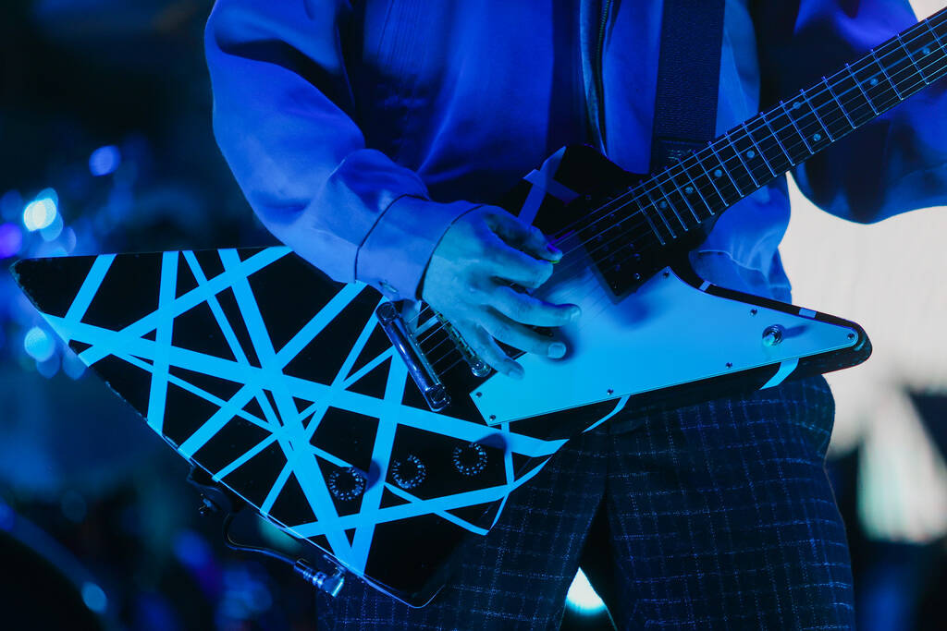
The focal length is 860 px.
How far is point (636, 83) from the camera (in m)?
0.74
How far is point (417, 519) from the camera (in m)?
0.65
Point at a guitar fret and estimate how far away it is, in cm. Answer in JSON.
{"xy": [693, 192], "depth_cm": 66.5}
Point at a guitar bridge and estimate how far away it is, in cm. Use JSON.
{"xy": [412, 357], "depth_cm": 65.8}
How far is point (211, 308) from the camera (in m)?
0.70
